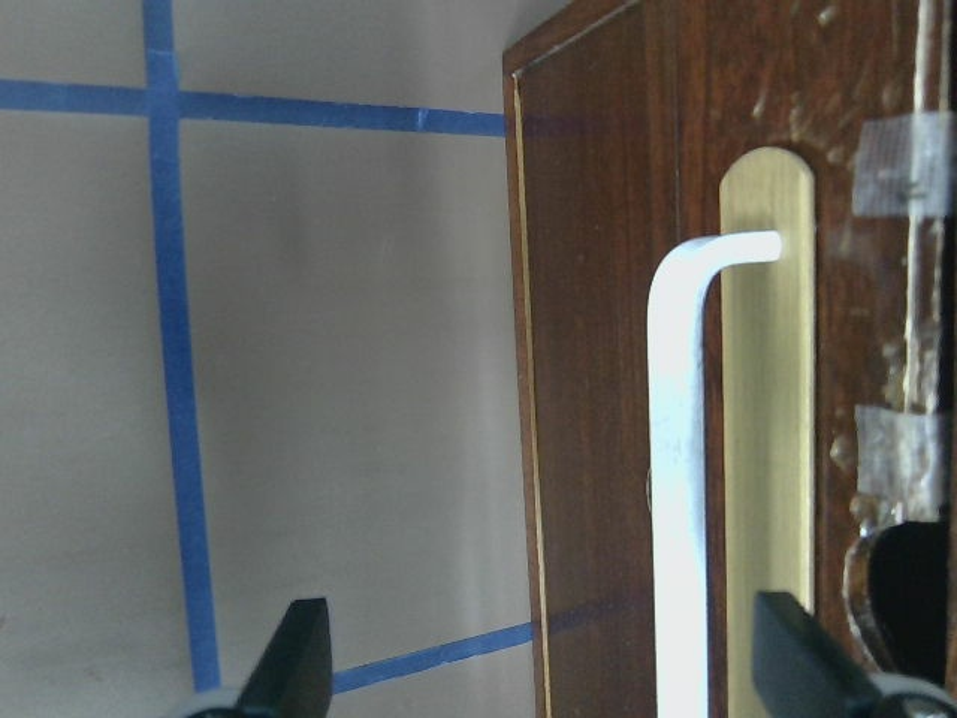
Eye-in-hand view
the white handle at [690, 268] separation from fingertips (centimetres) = 8.9
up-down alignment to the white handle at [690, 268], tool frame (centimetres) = up 7.9
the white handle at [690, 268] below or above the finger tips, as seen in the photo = above
